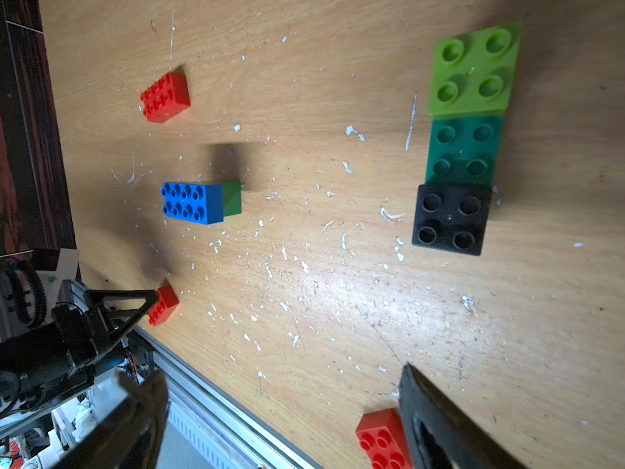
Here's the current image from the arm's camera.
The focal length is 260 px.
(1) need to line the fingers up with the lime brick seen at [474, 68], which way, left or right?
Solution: Right, that's it.
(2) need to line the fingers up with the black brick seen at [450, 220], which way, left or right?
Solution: Right, that's it.
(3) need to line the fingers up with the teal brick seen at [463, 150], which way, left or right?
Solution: Right, that's it.
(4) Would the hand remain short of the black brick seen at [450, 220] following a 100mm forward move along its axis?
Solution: no
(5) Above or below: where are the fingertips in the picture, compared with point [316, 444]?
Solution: The fingertips appear above point [316, 444] in the picture.
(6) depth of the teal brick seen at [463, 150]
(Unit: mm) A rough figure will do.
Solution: It's about 138mm away.
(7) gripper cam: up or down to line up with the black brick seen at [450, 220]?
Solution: That's a move up.
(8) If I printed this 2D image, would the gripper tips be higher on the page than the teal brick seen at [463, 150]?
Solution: No.
